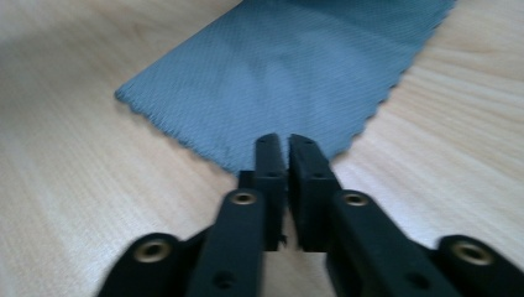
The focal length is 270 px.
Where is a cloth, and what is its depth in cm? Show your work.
Position in the image: (292, 67)
Endpoints: (122, 86), (393, 86)
Size in the image = 393 - 122 = 271 px
Actual size ~ 15.6 cm
Depth = focal length * actual size / size in the image = 270 * 15.6 / 271 = 15.5 cm
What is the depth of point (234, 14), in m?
0.190
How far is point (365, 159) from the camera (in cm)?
12.5
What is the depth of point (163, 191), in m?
0.123
